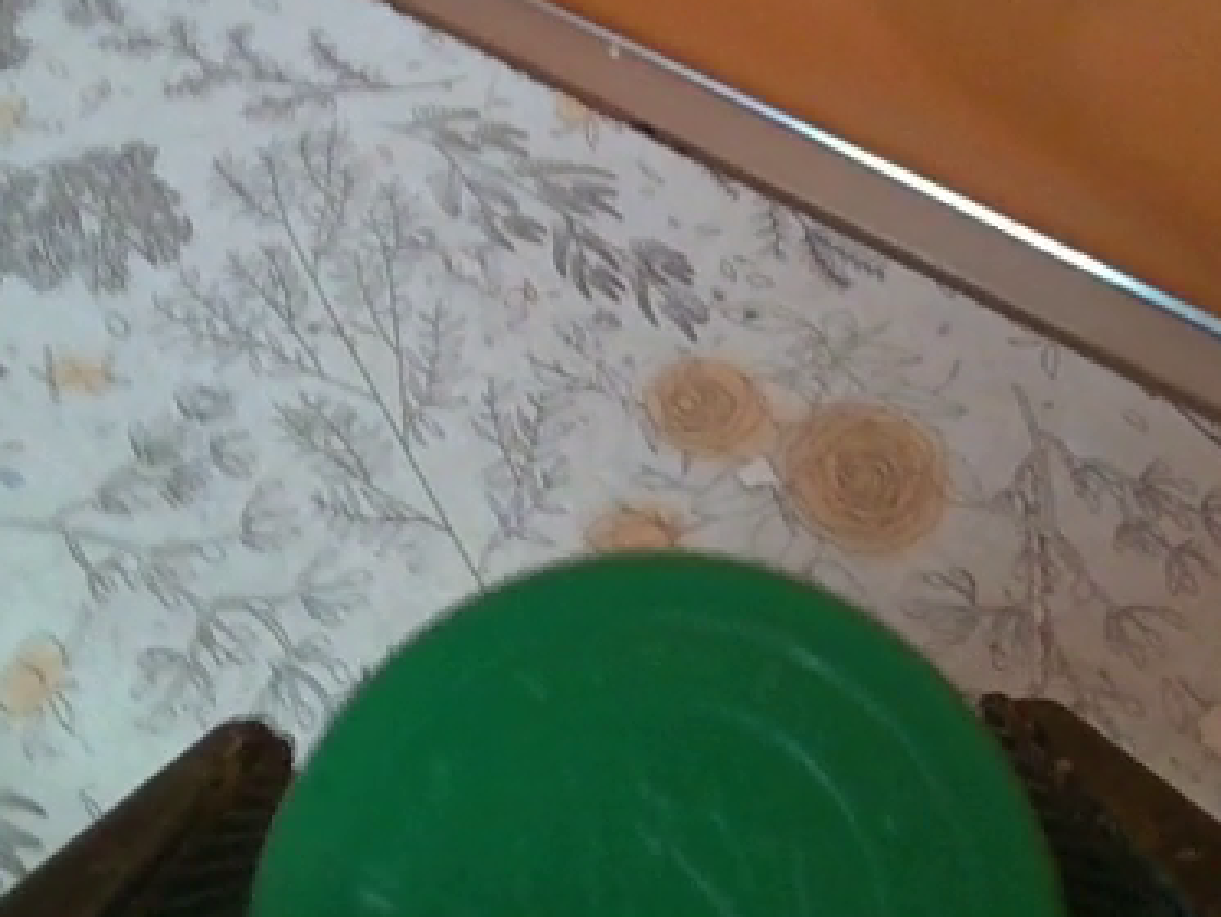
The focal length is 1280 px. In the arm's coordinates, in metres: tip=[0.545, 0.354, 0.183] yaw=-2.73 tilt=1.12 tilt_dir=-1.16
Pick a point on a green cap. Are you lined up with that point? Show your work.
Green cap: pixel (659, 840)
Where the gripper would land if it went straight down: (640, 769)
Offset right in the picture ≈ 0.002 m
Offset up in the picture ≈ -0.014 m
Picture right, in the arm's axes = (cos(yaw), sin(yaw)) = (cos(-2.73), sin(-2.73)) = (-0.916, -0.400)
Picture up, in the arm's axes = (-sin(yaw), cos(yaw)) = (0.400, -0.916)
Move = offset right · picture right + offset up · picture up = 0.002 · (-0.916, -0.400) + (-0.014) · (0.400, -0.916) = (-0.007, 0.012) m
Target = tip + move = (0.545, 0.354) + (-0.007, 0.012) = (0.538, 0.366) m
Distance to move = √((-0.007)² + 0.012²) = 0.014 m
Lined up (within 0.02 m)? 0.014 < 0.02, so yes
